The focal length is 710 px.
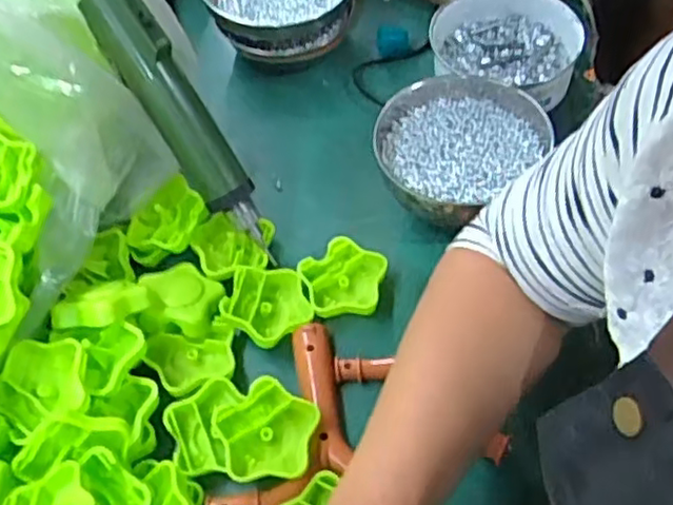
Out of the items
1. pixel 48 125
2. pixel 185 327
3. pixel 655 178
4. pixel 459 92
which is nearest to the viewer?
pixel 655 178

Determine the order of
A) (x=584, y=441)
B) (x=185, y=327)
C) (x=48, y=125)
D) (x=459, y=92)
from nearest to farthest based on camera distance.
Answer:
(x=584, y=441)
(x=48, y=125)
(x=185, y=327)
(x=459, y=92)

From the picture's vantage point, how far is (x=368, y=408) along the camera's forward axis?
52.4 centimetres

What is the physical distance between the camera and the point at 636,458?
0.28 metres

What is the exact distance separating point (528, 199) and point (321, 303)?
236mm

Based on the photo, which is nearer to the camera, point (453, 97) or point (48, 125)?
point (48, 125)

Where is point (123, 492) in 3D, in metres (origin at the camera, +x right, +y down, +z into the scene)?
(-0.132, 0.150, 0.460)

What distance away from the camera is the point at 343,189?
63.8 centimetres

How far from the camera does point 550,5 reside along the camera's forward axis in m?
0.64

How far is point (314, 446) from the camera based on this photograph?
487 millimetres

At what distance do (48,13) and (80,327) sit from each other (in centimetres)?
23.6

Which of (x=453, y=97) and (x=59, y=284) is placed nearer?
(x=59, y=284)

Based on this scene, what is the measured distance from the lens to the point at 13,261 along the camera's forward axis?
18.62 inches

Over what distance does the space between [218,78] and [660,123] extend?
62.1 cm

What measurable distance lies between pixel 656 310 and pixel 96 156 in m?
0.40

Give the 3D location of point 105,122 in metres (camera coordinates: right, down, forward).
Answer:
(-0.167, -0.095, 0.529)

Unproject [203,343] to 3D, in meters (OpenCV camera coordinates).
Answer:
(-0.101, 0.069, 0.555)

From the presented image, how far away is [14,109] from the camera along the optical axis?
489mm

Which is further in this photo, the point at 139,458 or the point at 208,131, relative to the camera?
the point at 208,131

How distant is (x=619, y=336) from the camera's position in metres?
0.31

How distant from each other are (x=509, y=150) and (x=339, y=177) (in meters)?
0.16

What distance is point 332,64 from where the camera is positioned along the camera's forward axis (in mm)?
712

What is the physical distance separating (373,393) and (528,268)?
0.605ft
